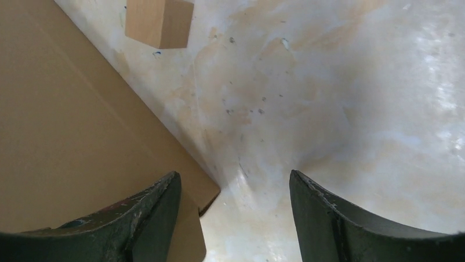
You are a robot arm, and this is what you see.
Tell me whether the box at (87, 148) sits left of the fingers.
yes
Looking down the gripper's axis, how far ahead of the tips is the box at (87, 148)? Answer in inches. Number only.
0.3
